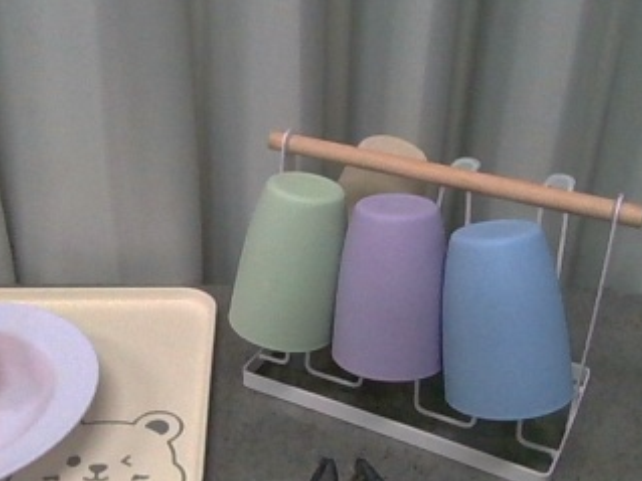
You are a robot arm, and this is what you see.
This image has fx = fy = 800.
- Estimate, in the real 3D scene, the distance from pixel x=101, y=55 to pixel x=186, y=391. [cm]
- 27.2 cm
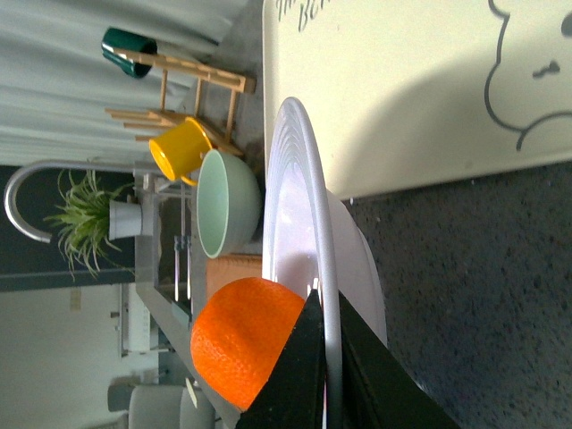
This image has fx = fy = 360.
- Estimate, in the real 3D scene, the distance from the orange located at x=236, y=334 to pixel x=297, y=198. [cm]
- 8.7 cm
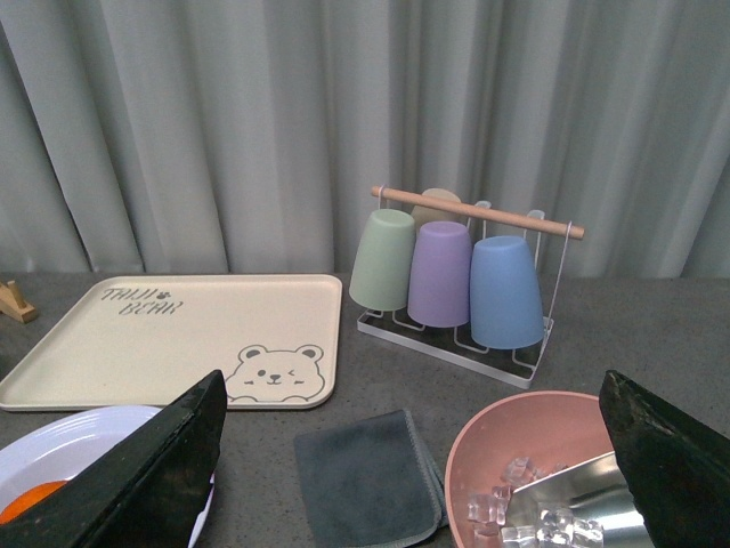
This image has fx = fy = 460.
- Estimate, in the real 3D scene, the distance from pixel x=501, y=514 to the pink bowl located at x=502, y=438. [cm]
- 5.8 cm
